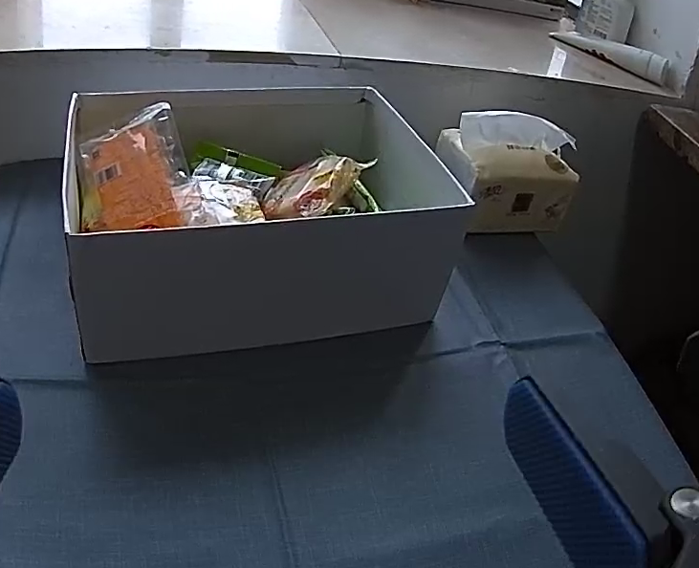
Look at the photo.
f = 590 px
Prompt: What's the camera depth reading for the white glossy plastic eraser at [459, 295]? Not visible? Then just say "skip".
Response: skip

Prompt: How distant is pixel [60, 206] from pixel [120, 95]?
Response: 13.2 centimeters

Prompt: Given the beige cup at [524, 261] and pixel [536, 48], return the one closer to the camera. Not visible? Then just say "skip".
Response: skip

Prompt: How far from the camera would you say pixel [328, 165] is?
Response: 46.8 centimeters

